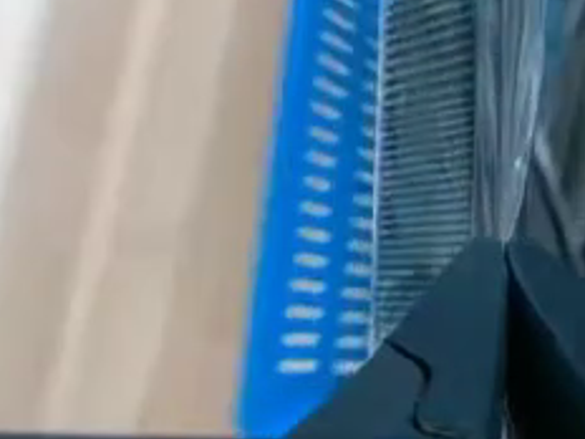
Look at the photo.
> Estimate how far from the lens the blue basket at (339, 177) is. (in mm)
Its depth is about 237 mm.
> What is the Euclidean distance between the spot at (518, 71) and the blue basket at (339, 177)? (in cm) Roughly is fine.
I'd say 13 cm.
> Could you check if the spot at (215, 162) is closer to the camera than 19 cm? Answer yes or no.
No
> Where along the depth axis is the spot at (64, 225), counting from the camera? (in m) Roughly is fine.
About 0.34 m from the camera.
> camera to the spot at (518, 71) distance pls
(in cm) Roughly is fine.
That's 11 cm.
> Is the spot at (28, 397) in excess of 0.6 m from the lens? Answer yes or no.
No
